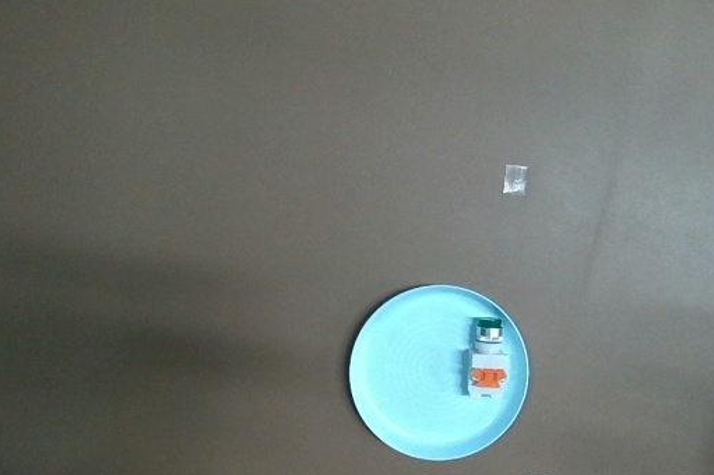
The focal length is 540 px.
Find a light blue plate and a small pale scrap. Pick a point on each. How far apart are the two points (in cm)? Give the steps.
Light blue plate: pixel (408, 362), depth ≈ 56.8 cm
Small pale scrap: pixel (517, 173), depth ≈ 55.1 cm
Gap in the image plane ≈ 22.4 cm
Depth gap = 56.8 - 55.1 = 1.7 cm
Distance = √(gap in the image plane² + depth gap²) = √(22.4² + 1.7²) = 22.5 cm
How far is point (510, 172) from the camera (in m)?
0.55
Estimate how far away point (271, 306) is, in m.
0.56
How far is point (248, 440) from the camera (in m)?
0.58
